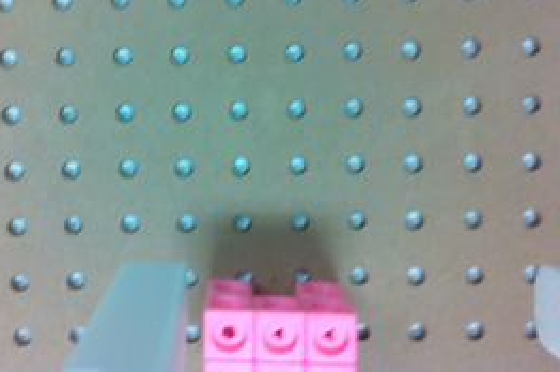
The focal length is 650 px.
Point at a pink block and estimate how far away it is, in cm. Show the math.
Location: (281, 321)
Endpoints: (257, 329), (304, 329)
Size in pixels = 304 - 257 = 47 px
Physical size ≈ 1.8 cm
Distance from the camera = focal length * physical size / size in pixels = 650 * 1.8 / 47 = 24.9 cm
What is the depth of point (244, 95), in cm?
28.8
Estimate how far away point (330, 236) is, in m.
0.291
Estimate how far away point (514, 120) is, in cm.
28.6
